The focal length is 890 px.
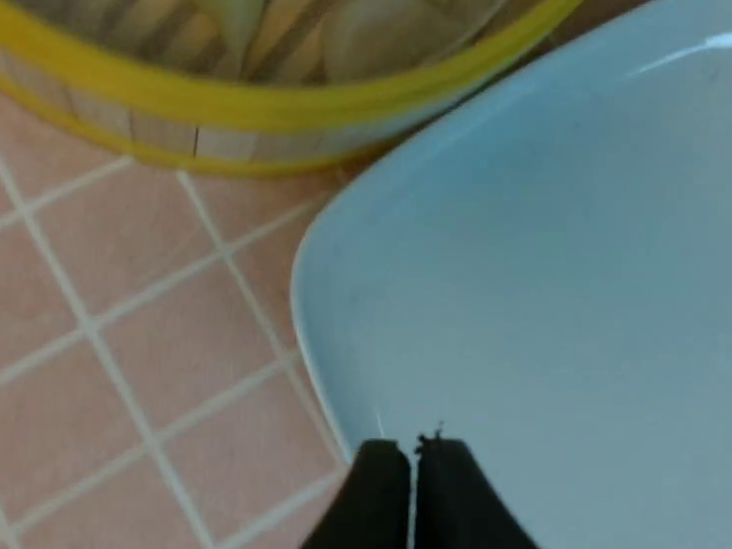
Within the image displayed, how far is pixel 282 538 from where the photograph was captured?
0.287 m

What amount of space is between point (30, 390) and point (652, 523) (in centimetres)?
21.2

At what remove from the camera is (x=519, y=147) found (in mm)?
317

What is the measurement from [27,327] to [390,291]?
0.114 m

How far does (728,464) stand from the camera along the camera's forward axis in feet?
1.056

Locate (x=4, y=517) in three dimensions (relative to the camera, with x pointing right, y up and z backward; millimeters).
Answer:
(-107, -72, -271)

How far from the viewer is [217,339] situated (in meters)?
0.291

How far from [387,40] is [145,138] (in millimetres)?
78

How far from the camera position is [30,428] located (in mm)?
275

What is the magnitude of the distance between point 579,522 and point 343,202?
137 mm

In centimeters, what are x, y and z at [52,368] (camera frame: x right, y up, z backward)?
(-9.6, -2.9, -27.9)

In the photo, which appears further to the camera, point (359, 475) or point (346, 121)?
point (346, 121)

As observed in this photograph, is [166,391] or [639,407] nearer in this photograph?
[166,391]

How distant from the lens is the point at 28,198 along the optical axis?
0.284 m

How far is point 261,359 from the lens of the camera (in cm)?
29.3

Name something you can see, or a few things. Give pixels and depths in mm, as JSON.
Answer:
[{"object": "basket", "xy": [204, 108], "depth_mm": 234}]

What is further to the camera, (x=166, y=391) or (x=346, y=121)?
(x=166, y=391)

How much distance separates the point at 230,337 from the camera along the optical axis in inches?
11.49
